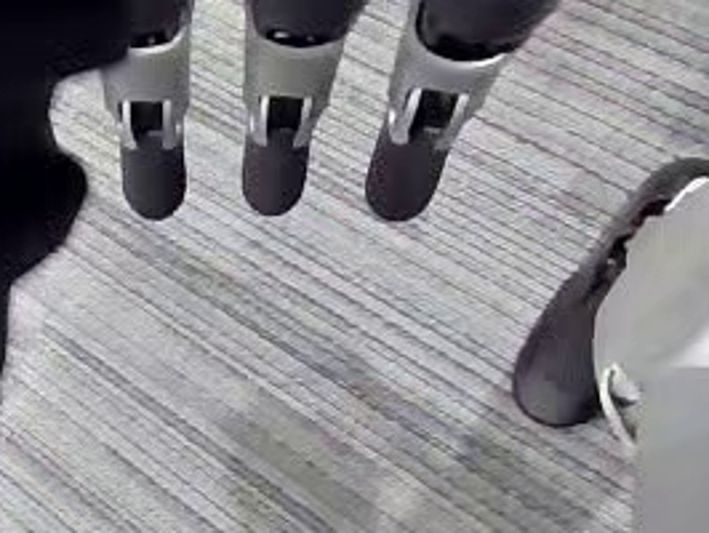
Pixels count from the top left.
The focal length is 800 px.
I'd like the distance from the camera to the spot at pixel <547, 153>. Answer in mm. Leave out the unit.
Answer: 637
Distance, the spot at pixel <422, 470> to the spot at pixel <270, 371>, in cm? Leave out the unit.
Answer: 12.9
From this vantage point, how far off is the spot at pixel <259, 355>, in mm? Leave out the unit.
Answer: 613
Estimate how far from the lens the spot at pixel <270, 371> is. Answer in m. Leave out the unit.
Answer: 0.609
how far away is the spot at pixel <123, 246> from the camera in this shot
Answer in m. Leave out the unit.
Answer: 0.641
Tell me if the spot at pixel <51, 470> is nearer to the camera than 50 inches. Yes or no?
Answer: yes
